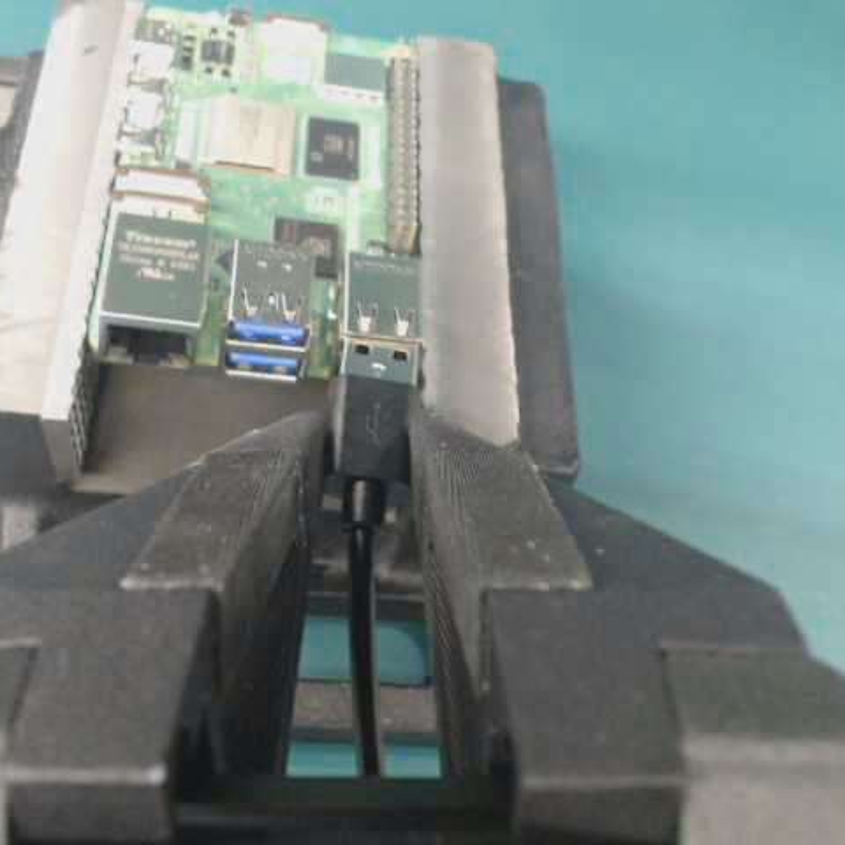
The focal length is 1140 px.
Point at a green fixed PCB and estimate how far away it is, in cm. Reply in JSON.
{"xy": [264, 175], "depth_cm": 21.4}
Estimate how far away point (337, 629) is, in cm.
22.3
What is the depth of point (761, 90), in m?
0.341
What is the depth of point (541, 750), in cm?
7.3
